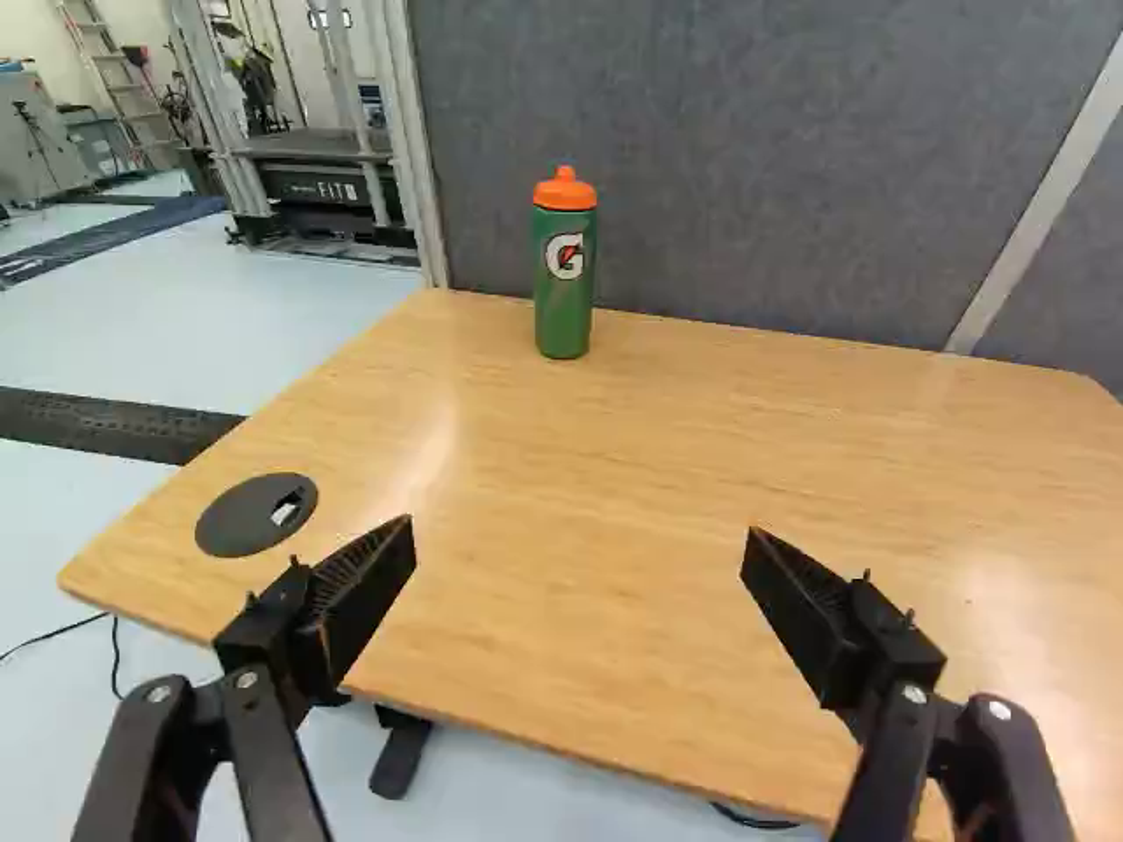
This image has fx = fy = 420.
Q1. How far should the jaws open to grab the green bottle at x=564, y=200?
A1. 6.9 centimeters

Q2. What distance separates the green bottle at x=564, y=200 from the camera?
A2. 44.9 centimeters

